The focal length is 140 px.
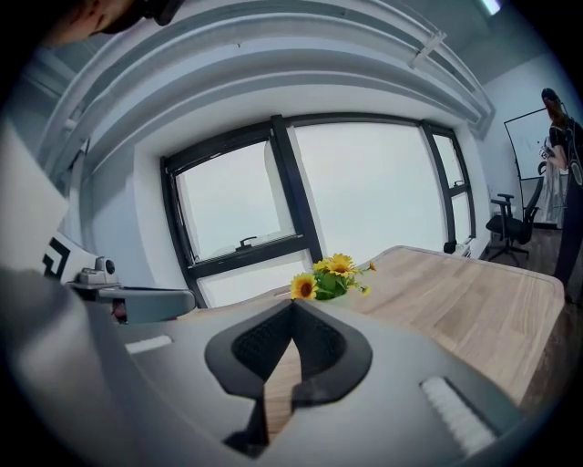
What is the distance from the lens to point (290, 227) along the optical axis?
963 mm

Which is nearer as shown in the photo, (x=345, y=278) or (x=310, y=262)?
(x=345, y=278)

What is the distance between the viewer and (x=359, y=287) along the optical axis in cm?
34.8

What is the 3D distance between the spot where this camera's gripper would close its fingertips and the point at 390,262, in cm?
66.2

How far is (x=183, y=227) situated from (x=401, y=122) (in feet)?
7.18

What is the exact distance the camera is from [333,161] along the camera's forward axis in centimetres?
96.1

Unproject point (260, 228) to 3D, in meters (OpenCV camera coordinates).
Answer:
(-0.231, -0.018, 0.949)

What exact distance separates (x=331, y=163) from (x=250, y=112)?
2.205ft

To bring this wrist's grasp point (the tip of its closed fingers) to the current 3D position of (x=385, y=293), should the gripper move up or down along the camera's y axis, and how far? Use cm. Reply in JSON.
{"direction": "down", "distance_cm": 15.3}

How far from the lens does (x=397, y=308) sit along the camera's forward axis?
0.30 meters

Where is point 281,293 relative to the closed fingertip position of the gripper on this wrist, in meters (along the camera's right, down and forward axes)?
(-0.052, 0.237, 0.499)

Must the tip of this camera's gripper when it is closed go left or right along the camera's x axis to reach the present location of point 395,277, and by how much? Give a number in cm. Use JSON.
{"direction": "right", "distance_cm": 39.5}

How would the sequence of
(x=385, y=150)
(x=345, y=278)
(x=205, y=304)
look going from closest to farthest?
(x=345, y=278) → (x=205, y=304) → (x=385, y=150)

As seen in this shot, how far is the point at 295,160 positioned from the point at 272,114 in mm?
394

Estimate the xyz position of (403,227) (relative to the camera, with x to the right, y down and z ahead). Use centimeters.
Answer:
(98.0, -3.1, 103.8)

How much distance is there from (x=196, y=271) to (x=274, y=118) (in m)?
1.22

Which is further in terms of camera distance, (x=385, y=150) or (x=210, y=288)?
(x=385, y=150)

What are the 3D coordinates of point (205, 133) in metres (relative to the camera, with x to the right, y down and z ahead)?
(-0.612, -0.675, 0.734)

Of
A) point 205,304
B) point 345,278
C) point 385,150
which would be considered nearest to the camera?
point 345,278

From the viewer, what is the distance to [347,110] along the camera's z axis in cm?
86.1

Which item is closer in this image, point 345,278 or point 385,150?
point 345,278

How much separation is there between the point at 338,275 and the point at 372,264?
0.311ft

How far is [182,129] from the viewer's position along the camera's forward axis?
0.60 meters

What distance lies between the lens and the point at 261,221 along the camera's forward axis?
0.95 metres

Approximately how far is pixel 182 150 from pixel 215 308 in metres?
1.10

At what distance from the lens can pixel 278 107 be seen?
719mm

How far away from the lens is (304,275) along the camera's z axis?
0.35m
